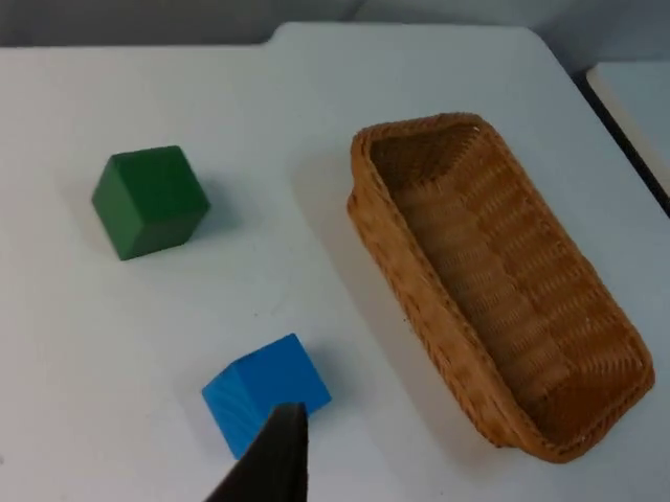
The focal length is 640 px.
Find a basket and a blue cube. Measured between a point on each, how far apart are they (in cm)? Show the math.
Basket: pixel (492, 282), depth ≈ 60.3 cm
Blue cube: pixel (265, 392), depth ≈ 37.0 cm
Offset across the image ≈ 19.5 cm
Depth offset = 60.3 − 37.0 = 23.3 cm
Total distance = √(offset across the image² + depth offset²) = √(19.5² + 23.3²) = 30.4 cm
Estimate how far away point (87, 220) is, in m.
0.425
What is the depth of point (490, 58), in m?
0.839
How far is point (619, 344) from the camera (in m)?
0.569
